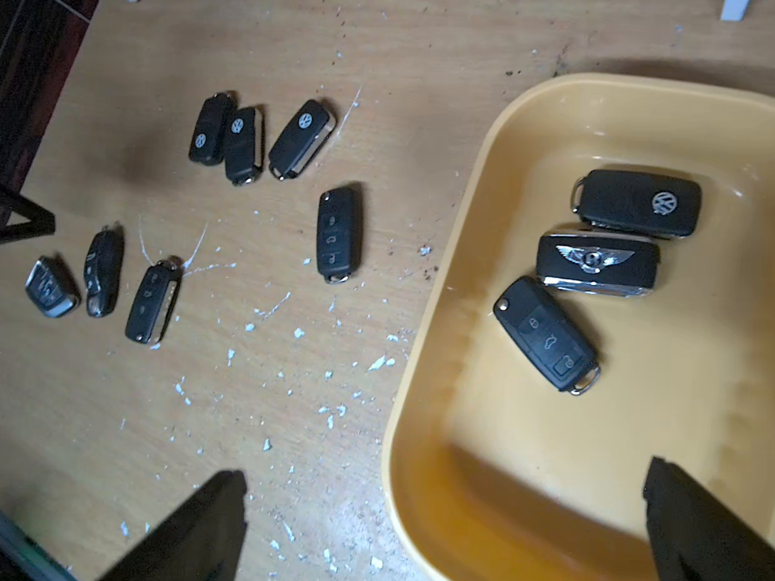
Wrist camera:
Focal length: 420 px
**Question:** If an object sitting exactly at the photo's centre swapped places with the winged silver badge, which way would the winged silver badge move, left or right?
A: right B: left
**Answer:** B

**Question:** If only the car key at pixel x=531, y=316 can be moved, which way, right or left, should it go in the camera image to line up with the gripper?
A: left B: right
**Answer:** A

